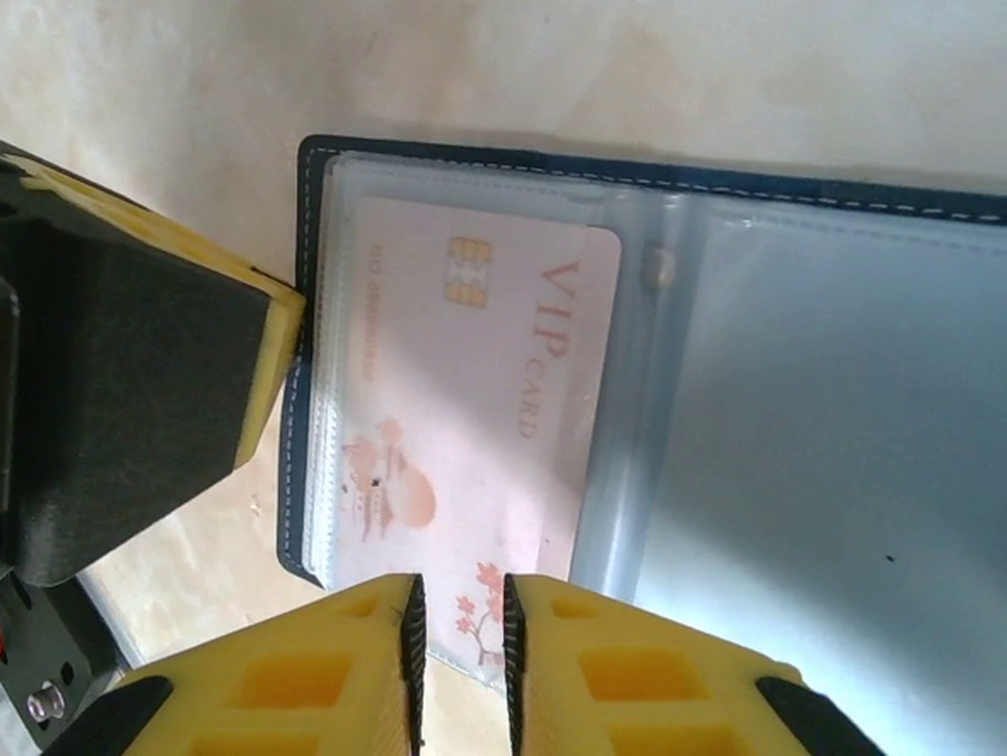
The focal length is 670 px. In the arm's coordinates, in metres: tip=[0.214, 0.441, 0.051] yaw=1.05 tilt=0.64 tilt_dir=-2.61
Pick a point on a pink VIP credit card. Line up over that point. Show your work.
Pink VIP credit card: pixel (482, 311)
Where the gripper would land: (577, 516)
Offset right in the picture: about -0.019 m
Offset up in the picture: about 0.037 m
Picture right, in the arm's axes = (cos(yaw), sin(yaw)) = (cos(1.05), sin(1.05)) = (0.498, 0.867)
Picture up, in the arm's axes = (-sin(yaw), cos(yaw)) = (-0.867, 0.498)
Move = offset right * picture right + offset up * picture up = -0.019 * (0.498, 0.867) + 0.037 * (-0.867, 0.498) = (-0.042, 0.002) m
Goal = tip + move = (0.214, 0.441) + (-0.042, 0.002) = (0.172, 0.443) m
Distance to move = sqrt((-0.042)^2 + 0.002^2) = 0.042 m
Already lined up (within 0.02 m)? 0.042 >= 0.02, so no
